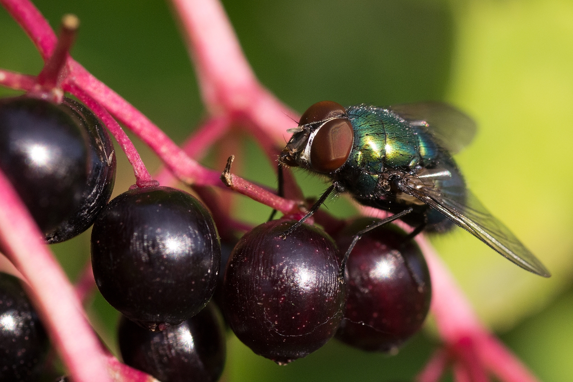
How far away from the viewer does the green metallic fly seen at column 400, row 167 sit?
Approximately 4.4cm.
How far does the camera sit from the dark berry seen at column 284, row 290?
Approximately 3.5cm.
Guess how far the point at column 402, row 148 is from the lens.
Approximately 4.4cm.
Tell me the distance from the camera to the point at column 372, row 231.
Approximately 4.1cm.
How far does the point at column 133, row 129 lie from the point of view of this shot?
Approximately 3.8cm.
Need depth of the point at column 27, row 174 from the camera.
Approximately 3.2cm.
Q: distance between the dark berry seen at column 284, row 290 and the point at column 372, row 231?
Approximately 0.7cm.
